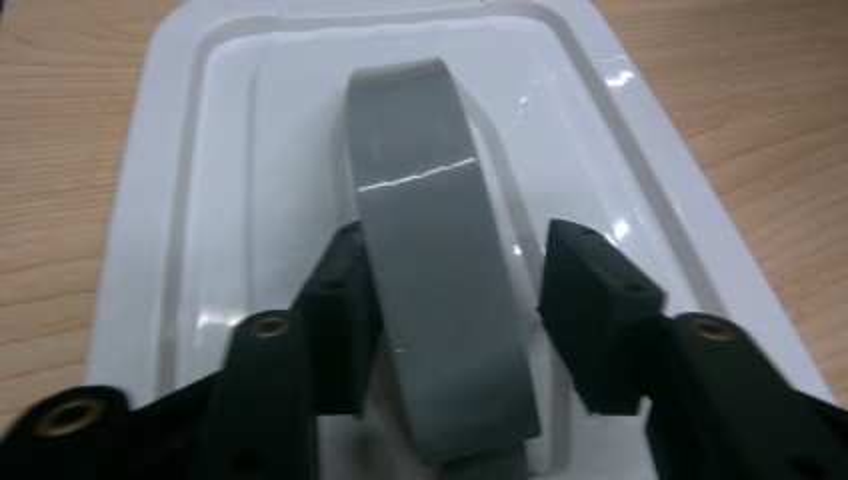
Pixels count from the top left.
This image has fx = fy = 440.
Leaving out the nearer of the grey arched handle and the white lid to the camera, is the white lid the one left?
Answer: yes
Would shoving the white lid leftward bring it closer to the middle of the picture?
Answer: no
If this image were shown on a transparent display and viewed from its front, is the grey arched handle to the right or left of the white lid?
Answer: right
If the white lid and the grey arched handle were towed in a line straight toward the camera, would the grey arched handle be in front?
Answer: yes
